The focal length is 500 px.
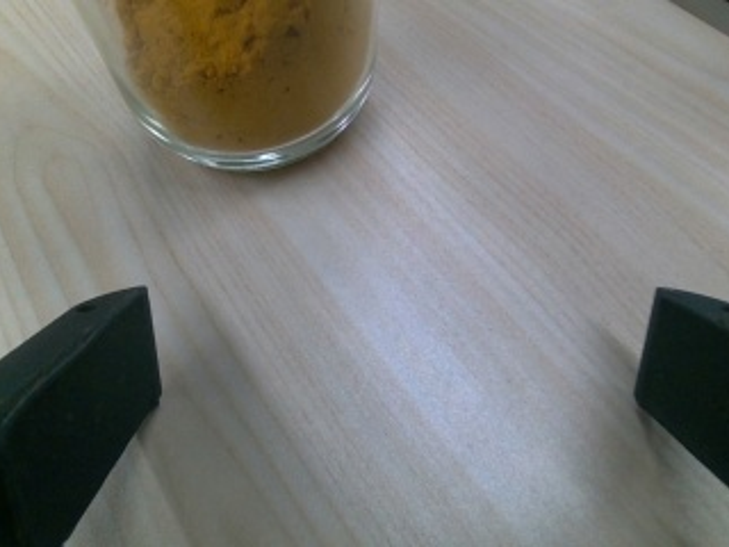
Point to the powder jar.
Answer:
[247, 69]

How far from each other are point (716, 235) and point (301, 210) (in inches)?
4.73

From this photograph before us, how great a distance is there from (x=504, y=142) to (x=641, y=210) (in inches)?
1.78

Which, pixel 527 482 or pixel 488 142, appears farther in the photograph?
pixel 488 142

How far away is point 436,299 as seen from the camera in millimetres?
135

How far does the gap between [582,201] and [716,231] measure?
3.8 cm

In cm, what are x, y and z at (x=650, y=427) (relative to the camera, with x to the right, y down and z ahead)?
(6.6, 3.6, 11.5)

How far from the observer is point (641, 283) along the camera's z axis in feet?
0.45

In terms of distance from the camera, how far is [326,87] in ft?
0.46

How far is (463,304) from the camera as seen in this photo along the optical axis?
0.13 m

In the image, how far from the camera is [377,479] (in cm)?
11.4

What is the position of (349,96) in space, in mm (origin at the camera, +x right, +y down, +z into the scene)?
(-5, -54, 150)

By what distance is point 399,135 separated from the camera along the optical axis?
0.524 ft

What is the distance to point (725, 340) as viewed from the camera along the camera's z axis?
73mm

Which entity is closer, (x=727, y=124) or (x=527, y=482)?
(x=527, y=482)

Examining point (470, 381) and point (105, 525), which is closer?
point (105, 525)

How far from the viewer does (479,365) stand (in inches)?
4.99

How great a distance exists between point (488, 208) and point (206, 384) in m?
0.09
